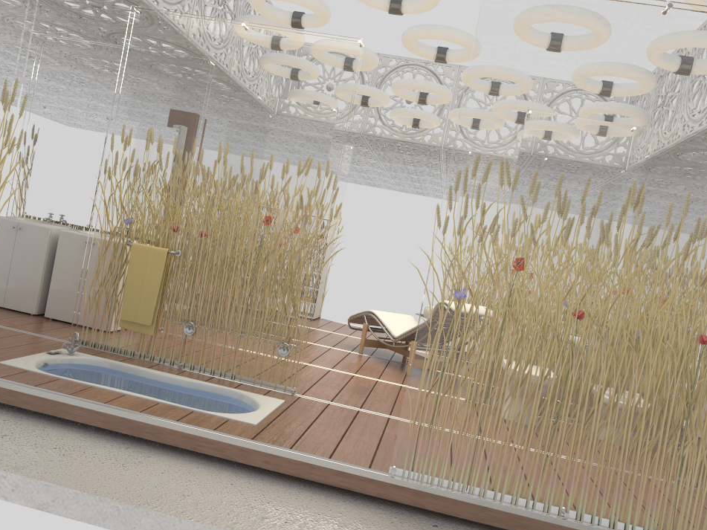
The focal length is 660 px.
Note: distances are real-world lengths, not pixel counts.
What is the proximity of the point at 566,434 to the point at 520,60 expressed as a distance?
6.18ft

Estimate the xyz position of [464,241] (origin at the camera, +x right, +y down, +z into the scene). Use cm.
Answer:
(56, -12, 336)

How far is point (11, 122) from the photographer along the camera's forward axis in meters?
3.77

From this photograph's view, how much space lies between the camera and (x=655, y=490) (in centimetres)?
323

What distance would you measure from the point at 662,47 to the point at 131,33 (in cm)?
368

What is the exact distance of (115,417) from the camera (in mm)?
3647

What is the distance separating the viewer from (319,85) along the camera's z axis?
15.6ft

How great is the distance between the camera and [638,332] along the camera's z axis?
3239mm

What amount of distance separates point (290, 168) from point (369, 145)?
233 inches

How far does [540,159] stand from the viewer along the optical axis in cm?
331

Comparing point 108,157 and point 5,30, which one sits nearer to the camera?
point 5,30

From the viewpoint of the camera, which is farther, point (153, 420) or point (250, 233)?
point (250, 233)

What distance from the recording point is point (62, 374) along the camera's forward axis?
4.30 metres

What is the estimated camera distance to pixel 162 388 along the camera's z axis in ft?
14.5

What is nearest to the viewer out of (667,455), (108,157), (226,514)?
(226,514)

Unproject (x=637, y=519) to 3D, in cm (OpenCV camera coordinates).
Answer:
(139, 124, 324)

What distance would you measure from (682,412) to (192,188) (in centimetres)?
349

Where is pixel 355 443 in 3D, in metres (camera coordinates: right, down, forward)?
(0.01, 1.05, 3.90)

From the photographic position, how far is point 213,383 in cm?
467

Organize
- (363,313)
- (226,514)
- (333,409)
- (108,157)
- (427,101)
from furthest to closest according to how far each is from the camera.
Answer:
(427,101), (363,313), (108,157), (333,409), (226,514)

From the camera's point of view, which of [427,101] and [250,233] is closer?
[250,233]

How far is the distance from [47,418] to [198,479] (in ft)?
3.55

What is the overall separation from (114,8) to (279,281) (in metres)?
3.03
